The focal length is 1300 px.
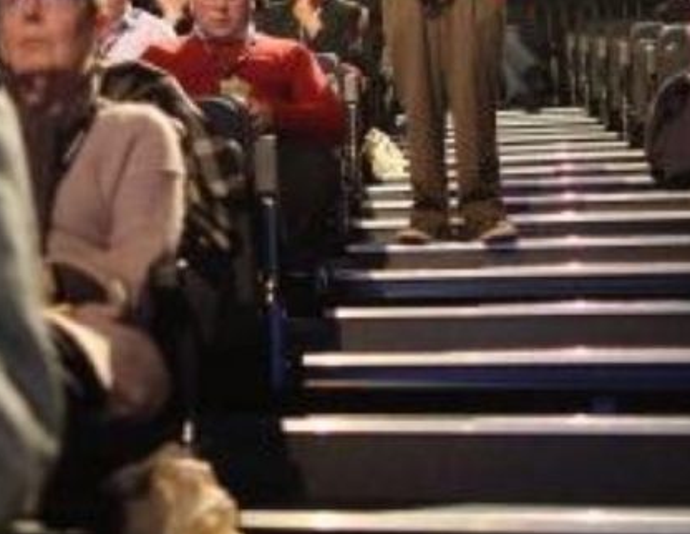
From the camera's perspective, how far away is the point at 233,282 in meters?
3.27

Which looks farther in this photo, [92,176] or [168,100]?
[168,100]

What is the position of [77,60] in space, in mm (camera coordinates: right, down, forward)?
(-546, -420, 2593)

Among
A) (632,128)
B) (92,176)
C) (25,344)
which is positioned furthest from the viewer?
(632,128)

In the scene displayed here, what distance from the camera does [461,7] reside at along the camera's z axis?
4.29 metres

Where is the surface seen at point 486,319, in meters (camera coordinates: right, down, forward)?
(0.39, 0.14, 3.70)

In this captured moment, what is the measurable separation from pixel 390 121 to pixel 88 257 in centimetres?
618

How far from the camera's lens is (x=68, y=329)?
177 centimetres

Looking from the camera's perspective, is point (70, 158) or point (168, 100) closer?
point (70, 158)

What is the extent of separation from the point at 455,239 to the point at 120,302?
2436 millimetres

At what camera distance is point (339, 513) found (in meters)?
2.75

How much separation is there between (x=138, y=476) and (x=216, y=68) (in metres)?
2.50

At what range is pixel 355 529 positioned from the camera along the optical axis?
2.68 m

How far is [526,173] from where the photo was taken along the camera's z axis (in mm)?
6309

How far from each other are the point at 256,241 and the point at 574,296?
119 cm

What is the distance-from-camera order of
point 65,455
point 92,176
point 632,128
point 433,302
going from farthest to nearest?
point 632,128
point 433,302
point 92,176
point 65,455

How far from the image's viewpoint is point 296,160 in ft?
14.1

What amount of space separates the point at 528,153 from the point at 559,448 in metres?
4.24

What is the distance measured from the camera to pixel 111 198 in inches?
98.6

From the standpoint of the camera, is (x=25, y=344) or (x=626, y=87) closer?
(x=25, y=344)

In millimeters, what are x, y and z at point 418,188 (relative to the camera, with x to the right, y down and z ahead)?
(253, -277, 4554)

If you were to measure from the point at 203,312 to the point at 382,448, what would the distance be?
502 mm

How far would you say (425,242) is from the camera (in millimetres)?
4510
